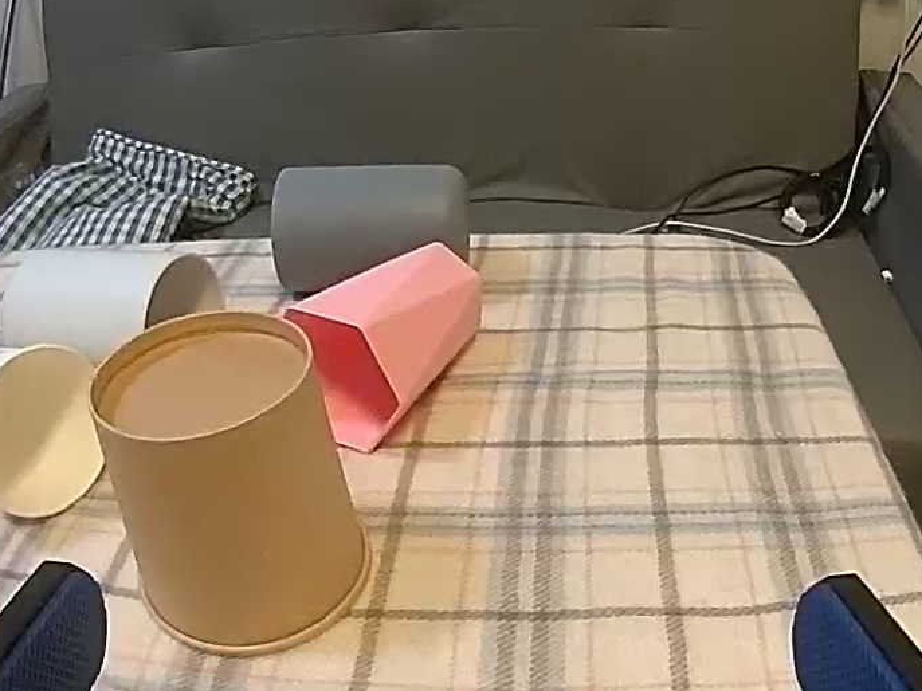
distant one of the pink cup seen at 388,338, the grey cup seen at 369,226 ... The grey cup.
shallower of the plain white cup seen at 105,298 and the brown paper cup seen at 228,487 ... The brown paper cup.
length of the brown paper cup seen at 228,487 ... 11.7 cm.
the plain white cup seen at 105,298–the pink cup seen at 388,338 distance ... 13.4 cm.
